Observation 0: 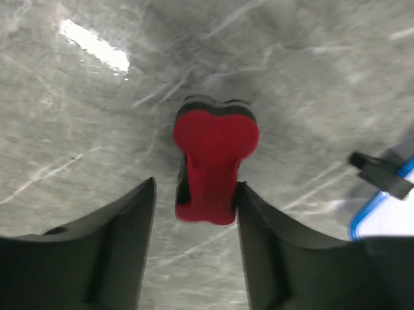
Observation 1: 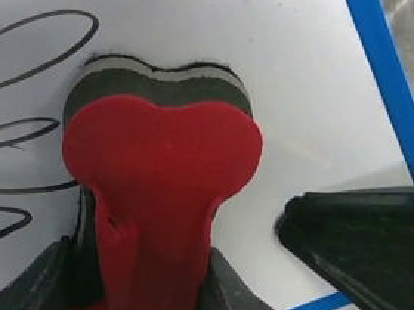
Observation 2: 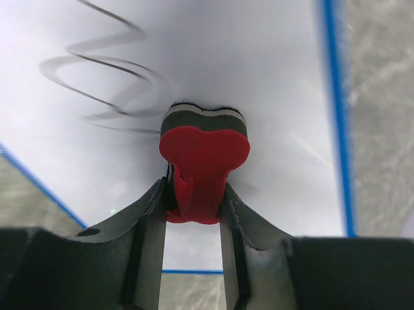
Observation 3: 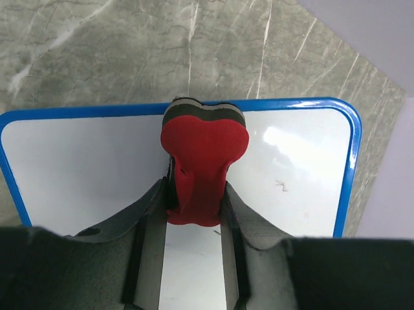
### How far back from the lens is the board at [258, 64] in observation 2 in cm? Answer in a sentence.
From the lens, the board at [258, 64] in observation 2 is about 10.4 cm away.

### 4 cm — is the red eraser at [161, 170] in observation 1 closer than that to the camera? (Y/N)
N

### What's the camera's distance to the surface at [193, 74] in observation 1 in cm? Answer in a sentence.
The camera is separated from the surface at [193, 74] in observation 1 by 11.9 cm.

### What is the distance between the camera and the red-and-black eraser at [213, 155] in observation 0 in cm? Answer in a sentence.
The red-and-black eraser at [213, 155] in observation 0 sits 12.0 cm from the camera.

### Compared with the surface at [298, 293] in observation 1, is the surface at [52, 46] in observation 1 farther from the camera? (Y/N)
N

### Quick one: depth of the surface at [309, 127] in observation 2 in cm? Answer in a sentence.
The surface at [309, 127] in observation 2 has a depth from the camera of 12.4 cm.

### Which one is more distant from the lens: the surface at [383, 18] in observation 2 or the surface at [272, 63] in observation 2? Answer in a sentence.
Comparing the surface at [272, 63] in observation 2 and the surface at [383, 18] in observation 2, the more distant object is the surface at [383, 18] in observation 2.

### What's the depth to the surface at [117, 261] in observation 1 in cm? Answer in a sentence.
The surface at [117, 261] in observation 1 is at a depth of 11.7 cm.

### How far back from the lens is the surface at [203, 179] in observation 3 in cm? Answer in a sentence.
The distance from the camera to the surface at [203, 179] in observation 3 is 11.9 cm.

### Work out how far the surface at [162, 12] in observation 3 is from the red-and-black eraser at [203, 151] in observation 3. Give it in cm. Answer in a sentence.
A string stretched from the surface at [162, 12] in observation 3 to the red-and-black eraser at [203, 151] in observation 3 would measure 15.4 cm.

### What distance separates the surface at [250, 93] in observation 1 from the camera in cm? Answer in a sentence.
The surface at [250, 93] in observation 1 has a depth from the camera of 12.7 cm.

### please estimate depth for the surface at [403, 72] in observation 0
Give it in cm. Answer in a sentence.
The distance from the camera to the surface at [403, 72] in observation 0 comes out to 15.1 cm.

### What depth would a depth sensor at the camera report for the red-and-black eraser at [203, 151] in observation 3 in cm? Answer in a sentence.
Seen from the camera, the red-and-black eraser at [203, 151] in observation 3 lies at a depth of 11.1 cm.

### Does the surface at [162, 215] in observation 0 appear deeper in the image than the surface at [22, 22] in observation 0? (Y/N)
Y

